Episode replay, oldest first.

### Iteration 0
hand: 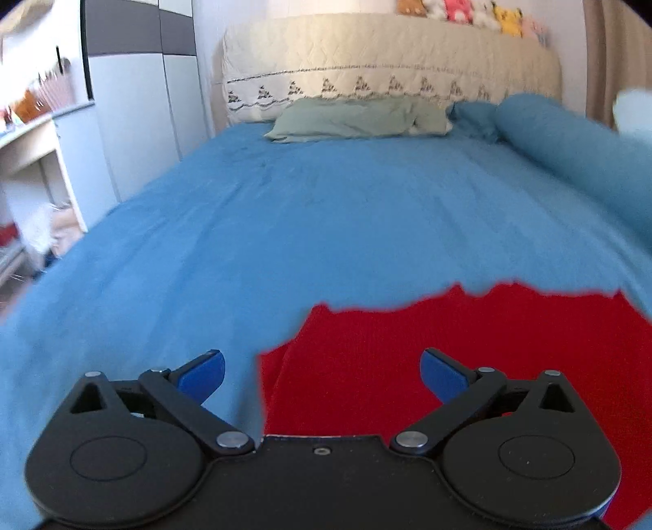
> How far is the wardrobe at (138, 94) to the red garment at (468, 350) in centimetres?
About 120.2 centimeters apart.
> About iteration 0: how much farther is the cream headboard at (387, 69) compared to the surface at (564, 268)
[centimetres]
Approximately 80.0 centimeters.
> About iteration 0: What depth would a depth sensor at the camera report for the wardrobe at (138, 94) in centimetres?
Close to 77.5 centimeters.

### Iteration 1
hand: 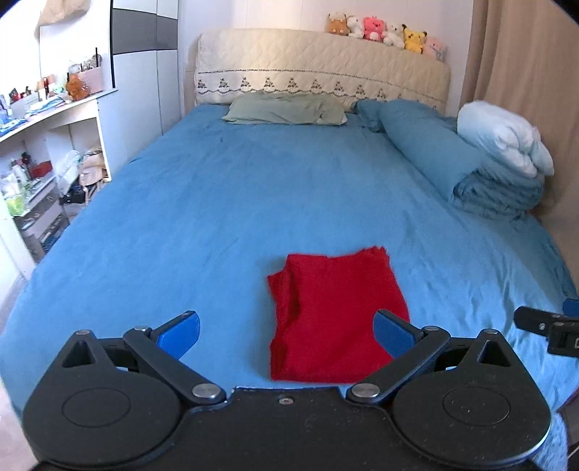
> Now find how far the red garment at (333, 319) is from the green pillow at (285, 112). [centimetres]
About 123.5 centimeters apart.
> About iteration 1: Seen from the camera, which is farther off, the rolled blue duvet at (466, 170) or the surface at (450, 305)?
The more distant is the rolled blue duvet at (466, 170).
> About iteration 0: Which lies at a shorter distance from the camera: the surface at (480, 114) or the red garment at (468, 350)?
The red garment at (468, 350) sits closer.
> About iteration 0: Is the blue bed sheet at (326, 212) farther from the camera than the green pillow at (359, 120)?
No
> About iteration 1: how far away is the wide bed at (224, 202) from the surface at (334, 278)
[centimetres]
Close to 36.8 centimeters.
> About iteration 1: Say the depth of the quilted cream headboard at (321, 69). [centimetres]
Somewhere near 146.4 centimeters.
